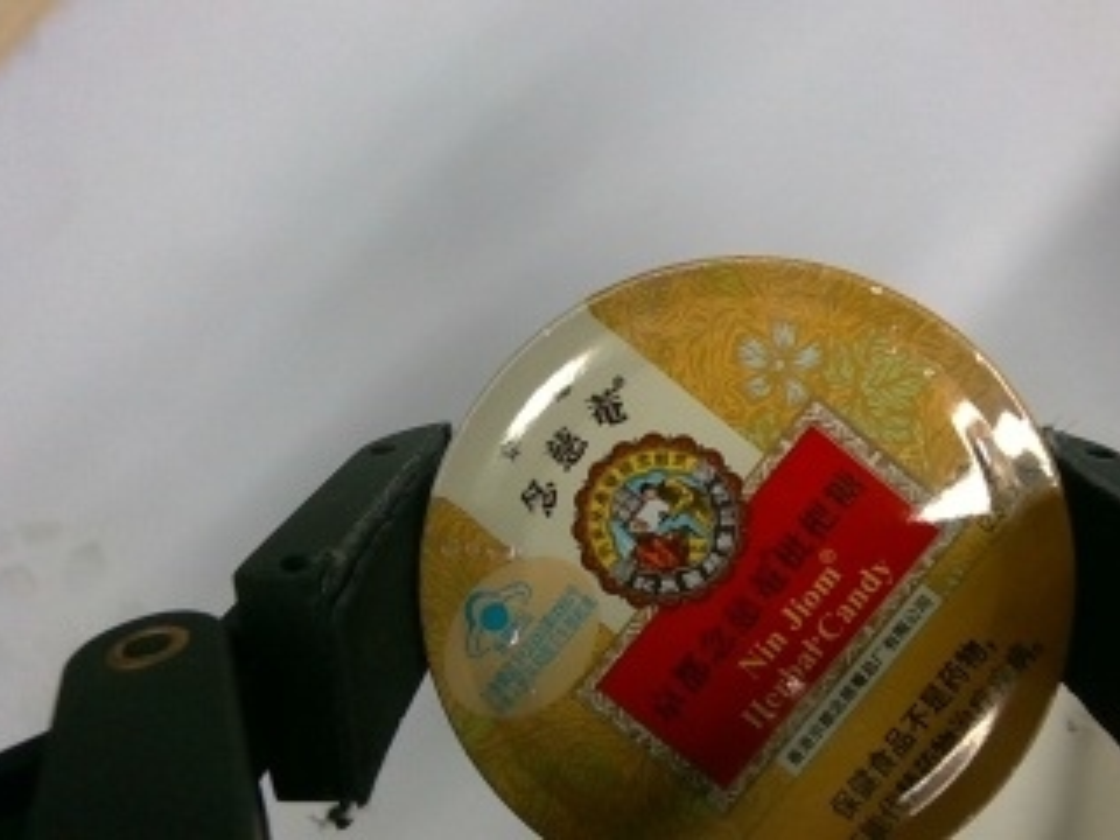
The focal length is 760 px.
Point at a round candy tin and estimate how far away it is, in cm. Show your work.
Location: (747, 565)
Opposite edges: (424, 552), (1068, 545)
Size in the image = √((1068 - 424)² + (552 - 545)²) = 644 px
Physical size ≈ 6.0 cm
Depth = focal length × physical size / size in the image = 760 × 6.0 / 644 = 7.1 cm
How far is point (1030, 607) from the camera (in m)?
0.07
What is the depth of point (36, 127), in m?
0.20
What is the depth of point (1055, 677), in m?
0.07
